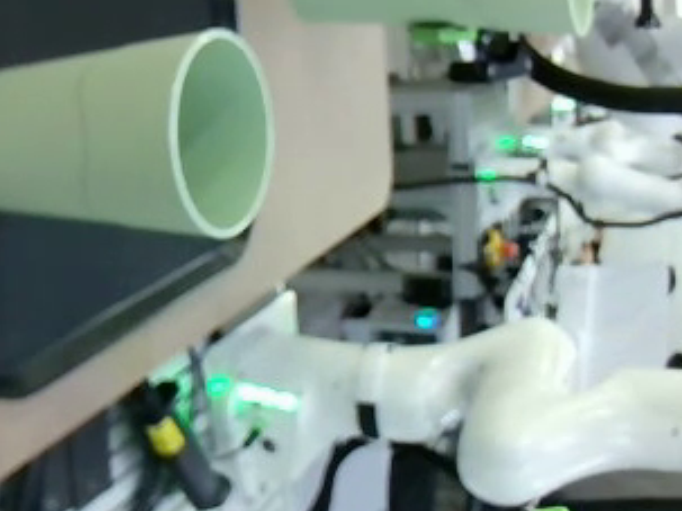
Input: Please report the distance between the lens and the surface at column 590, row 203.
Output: 86.8 inches.
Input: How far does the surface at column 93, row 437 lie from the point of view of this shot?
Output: 27.7 inches.
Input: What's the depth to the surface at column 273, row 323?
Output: 40.8 inches.
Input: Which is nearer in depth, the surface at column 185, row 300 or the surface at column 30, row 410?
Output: The surface at column 30, row 410.
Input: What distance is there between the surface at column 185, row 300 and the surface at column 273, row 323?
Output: 17.0 inches.
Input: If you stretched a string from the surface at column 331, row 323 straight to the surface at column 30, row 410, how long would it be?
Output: 104.7 inches.
